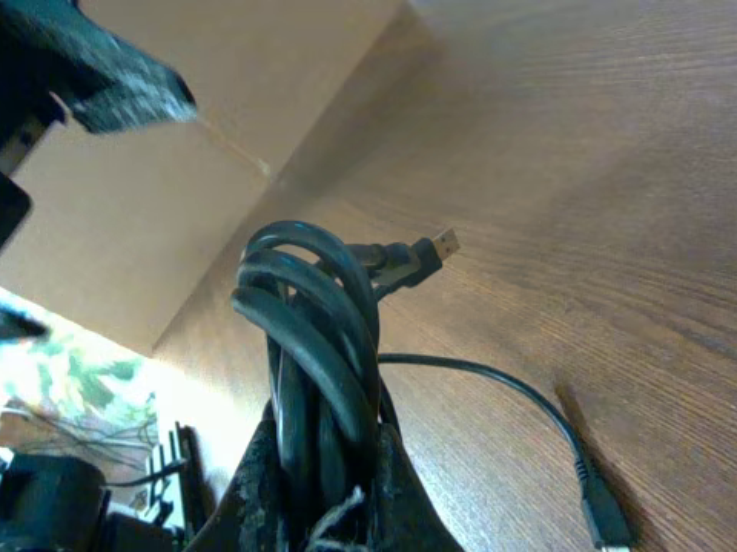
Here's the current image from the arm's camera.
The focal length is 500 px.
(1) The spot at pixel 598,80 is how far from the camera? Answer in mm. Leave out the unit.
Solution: 390
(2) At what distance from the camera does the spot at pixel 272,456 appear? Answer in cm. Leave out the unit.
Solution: 7.4
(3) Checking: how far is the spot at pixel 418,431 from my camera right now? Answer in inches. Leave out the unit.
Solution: 12.9
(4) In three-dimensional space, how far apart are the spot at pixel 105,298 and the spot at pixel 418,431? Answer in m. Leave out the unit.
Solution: 0.686
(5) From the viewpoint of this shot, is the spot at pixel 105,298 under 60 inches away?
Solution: Yes
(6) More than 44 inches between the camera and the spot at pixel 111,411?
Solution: Yes
